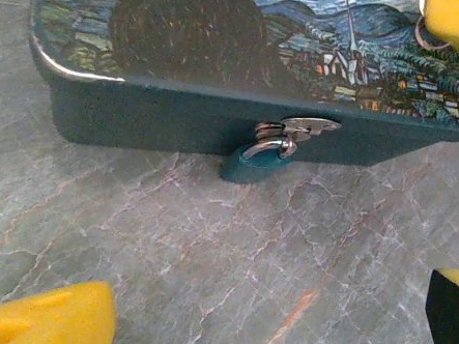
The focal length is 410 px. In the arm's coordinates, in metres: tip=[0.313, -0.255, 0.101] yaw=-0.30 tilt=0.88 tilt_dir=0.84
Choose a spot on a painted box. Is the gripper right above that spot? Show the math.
Painted box: pixel (199, 15)
Spot straight below the gripper: (176, 285)
Gap right in the picture: about -0.016 m (as if seen from straight overhead; perspective puts the point's pixel right of the landing spot)
Gap up in the picture: about 0.079 m
Picture right, in the arm's axes = (cos(yaw), sin(yaw)) = (cos(-0.30), sin(-0.30)) = (0.955, -0.296)
Picture up, in the arm's axes = (-sin(yaw), cos(yaw)) = (0.296, 0.955)
Move = gap right * picture right + gap up * picture up = -0.016 * (0.955, -0.296) + 0.079 * (0.296, 0.955) = (0.008, 0.080) m
Target = tip + move = (0.313, -0.255) + (0.008, 0.080) = (0.321, -0.175) m
Distance to move = sqrt(0.008^2 + 0.080^2) = 0.080 m
Lined up (within 0.02 m)? 0.080 >= 0.02, so no
